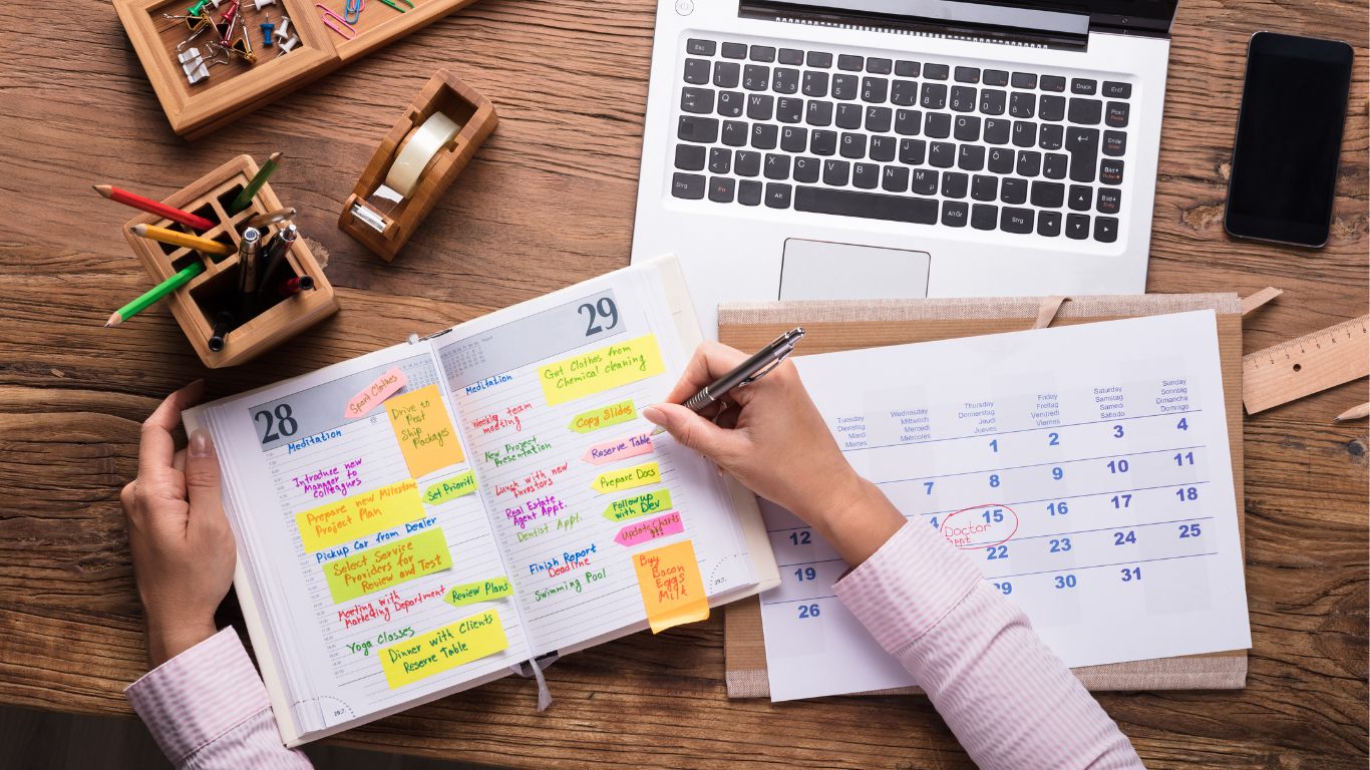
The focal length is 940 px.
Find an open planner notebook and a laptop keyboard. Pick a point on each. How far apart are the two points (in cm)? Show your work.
Open planner notebook: pixel (475, 504), depth ≈ 58.5 cm
Laptop keyboard: pixel (902, 141), depth ≈ 61.6 cm
Offset in the image plane ≈ 36.1 cm
Depth offset = 61.6 - 58.5 = 3.1 cm
Straight-line distance = √(offset in the image plane² + depth offset²) = √(36.1² + 3.1²) = 36.2 cm
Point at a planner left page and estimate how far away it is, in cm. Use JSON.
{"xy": [365, 540], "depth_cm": 58.0}
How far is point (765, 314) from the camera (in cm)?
60.1
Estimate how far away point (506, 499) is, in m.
0.585
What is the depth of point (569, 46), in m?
0.628
